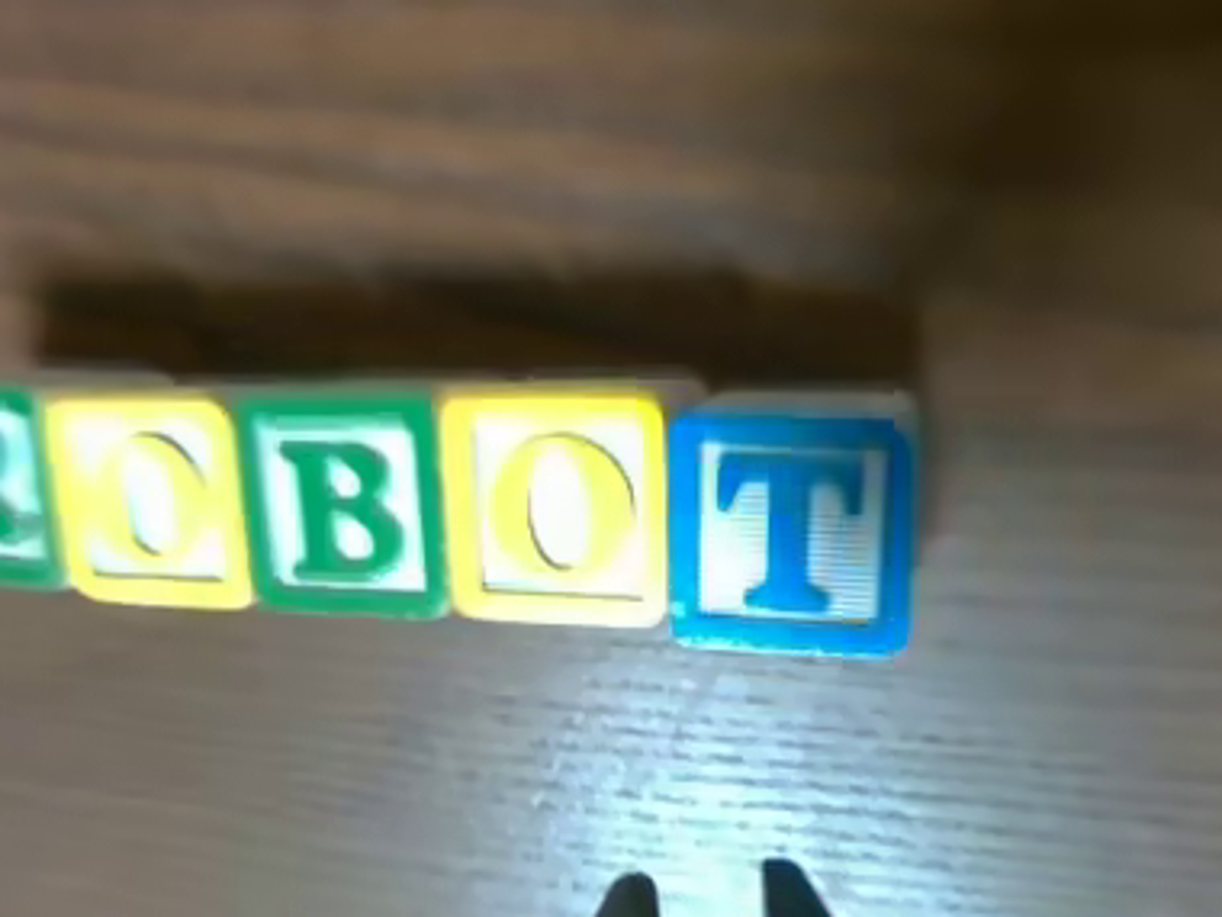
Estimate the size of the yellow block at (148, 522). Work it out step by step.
Physical span: about 3.0 cm
Opposite edges: (136, 396), (157, 604)
Span in pixels = sqrt((157 - 136)^2 + (604 - 396)^2) = 209 px
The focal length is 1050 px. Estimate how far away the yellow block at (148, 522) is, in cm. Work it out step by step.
Depth = focal length * physical span / span in pixels = 1050 * 3.0 / 209 = 15.1 cm
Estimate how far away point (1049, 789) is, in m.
0.16
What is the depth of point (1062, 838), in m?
0.16
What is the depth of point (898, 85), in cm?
14.1
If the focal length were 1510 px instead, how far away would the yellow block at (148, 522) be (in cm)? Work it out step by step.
Depth = focal length * physical span / span in pixels = 1510 * 3.0 / 209 = 21.7 cm
